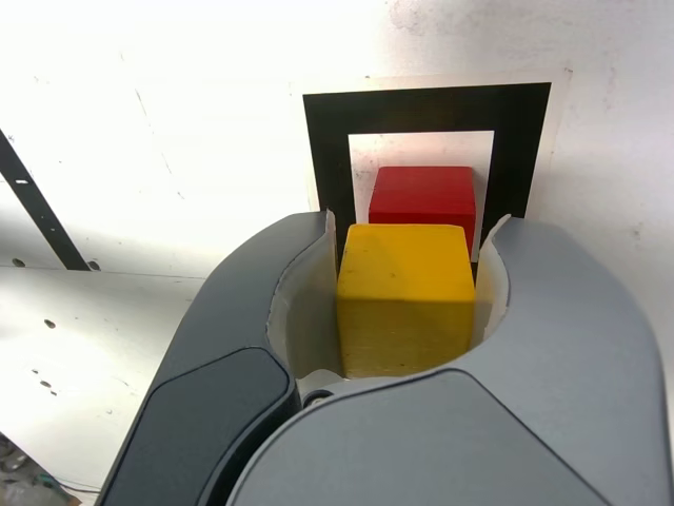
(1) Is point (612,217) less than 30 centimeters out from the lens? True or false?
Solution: True
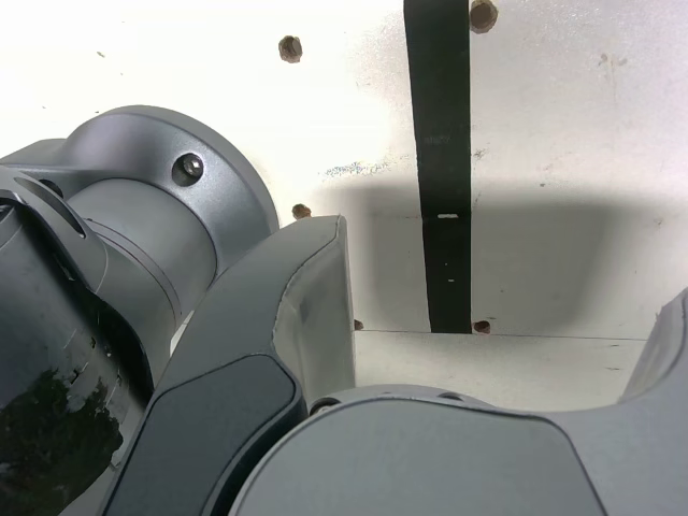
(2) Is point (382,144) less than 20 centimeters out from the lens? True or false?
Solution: True
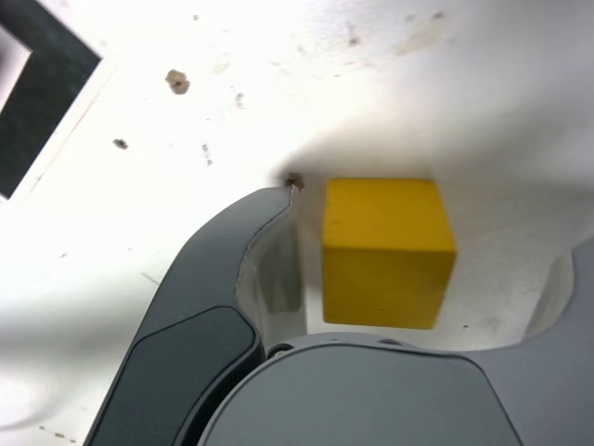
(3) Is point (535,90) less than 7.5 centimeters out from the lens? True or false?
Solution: False
